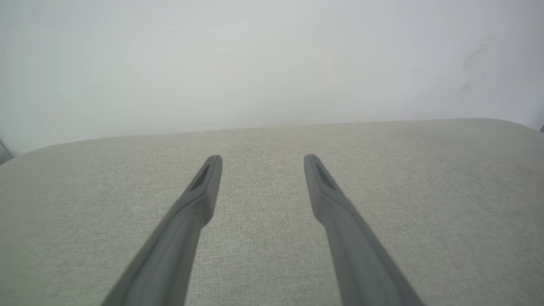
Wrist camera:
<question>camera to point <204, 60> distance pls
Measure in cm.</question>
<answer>Looking through the camera, point <204, 60> is about 51.2 centimeters away.</answer>
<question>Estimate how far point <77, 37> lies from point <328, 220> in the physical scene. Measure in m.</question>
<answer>A straight line from point <328, 220> to point <77, 37> would be 0.665 meters long.</answer>
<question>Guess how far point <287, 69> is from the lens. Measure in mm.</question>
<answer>From where the picture was taken, point <287, 69> is about 543 millimeters away.</answer>
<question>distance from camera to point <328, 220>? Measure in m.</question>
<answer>In camera coordinates, point <328, 220> has a depth of 0.073 meters.</answer>
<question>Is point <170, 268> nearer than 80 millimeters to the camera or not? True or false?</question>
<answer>true</answer>
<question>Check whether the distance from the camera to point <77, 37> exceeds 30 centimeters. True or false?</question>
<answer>true</answer>
